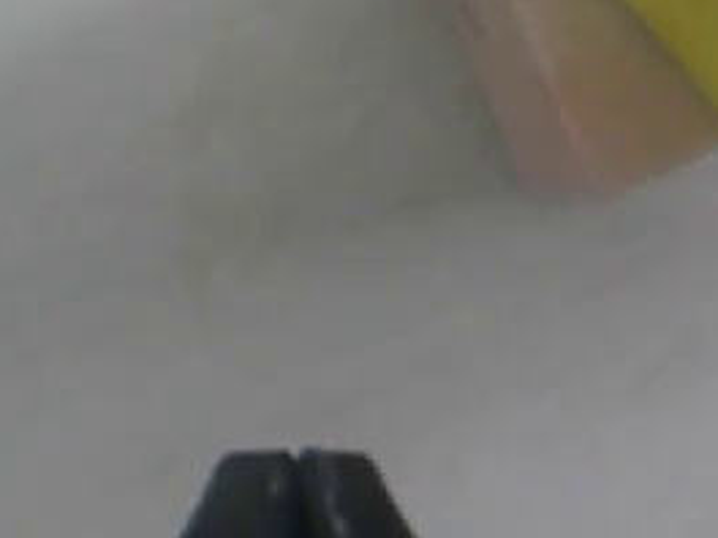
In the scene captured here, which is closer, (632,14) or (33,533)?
(632,14)

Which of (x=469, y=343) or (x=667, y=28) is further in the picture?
(x=469, y=343)

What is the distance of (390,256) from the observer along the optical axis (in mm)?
295

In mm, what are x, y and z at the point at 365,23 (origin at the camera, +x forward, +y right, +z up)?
(291, 2, 54)

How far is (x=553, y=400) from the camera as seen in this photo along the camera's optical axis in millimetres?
298

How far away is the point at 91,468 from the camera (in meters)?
0.296

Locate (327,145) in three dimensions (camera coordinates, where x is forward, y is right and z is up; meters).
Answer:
(0.293, -0.007, 0.027)

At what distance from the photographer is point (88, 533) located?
29.7cm

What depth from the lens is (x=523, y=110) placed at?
0.248m

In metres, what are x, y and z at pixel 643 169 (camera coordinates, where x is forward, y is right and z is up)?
(0.216, 0.045, 0.016)

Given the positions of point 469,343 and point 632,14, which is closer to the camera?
point 632,14

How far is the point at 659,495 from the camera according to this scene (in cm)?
30.1

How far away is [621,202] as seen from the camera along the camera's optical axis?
0.295 meters

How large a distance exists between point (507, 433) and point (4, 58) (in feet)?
0.453

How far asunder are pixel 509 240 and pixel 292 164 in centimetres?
5.1

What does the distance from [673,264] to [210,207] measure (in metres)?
0.102

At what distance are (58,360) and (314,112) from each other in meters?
0.079

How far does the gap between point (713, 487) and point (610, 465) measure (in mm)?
23

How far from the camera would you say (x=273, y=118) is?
29.2 centimetres

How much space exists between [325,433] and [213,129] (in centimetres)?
7.2

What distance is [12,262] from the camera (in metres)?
0.293
